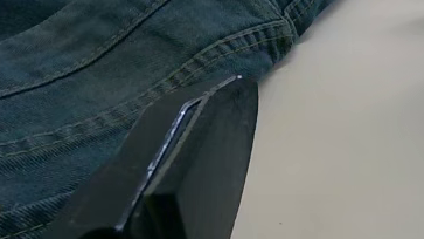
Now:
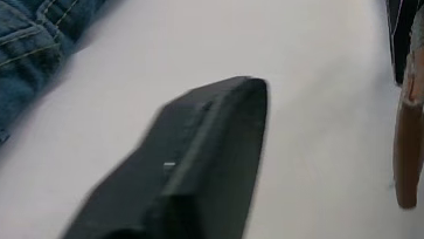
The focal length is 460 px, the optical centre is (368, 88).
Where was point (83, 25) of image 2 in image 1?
[307, 25]
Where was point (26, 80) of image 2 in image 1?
[271, 55]
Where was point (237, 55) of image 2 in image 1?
[412, 68]
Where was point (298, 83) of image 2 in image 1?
out of view
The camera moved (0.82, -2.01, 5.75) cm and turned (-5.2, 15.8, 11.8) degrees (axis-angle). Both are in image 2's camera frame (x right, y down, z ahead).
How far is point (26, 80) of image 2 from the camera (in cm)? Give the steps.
Same point in image 1: (271, 55)
Lens distortion: too large to triangulate
Depth: about 18.9 cm
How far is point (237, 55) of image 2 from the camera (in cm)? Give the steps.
Same point in image 1: (412, 68)
Lens distortion: small
With the camera's turn undone = (412, 68) rotated by (5.2, -15.8, -11.8) degrees = (275, 30)
Parallax in x = 275 - 237 = 38 px
Pixels from centre = 275 - 368 = -93 px
Depth = (focal length * move right - pixels from centre * move ahead) / parallax = (460 * 0.82 - (-93) * 5.75) / 38 = (377.2 - (-534.75)) / 38 = 911.95 / 38 = 24.0 cm
